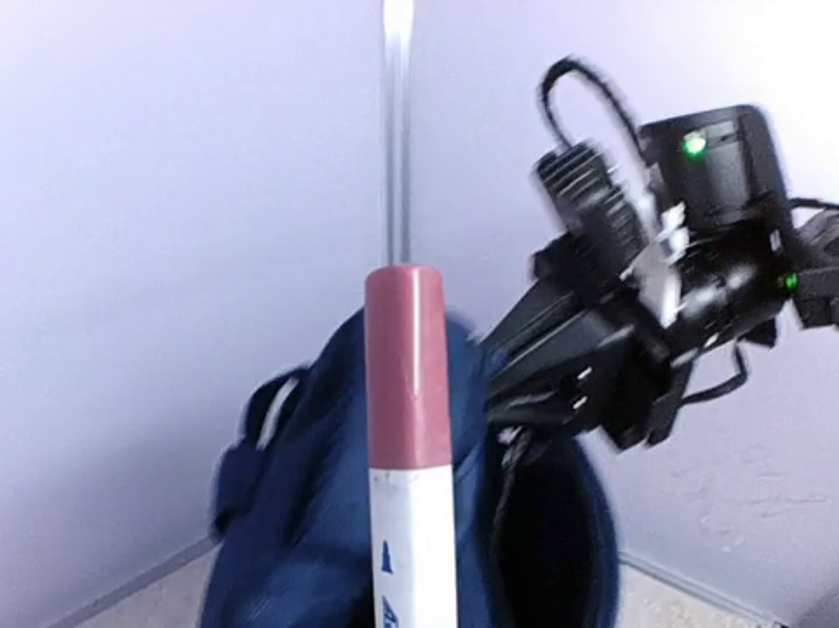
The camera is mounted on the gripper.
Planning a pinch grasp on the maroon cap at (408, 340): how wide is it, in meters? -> 0.012 m
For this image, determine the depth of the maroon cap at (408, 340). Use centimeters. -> 8.9 cm
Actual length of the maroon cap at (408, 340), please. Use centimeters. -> 3.0 cm
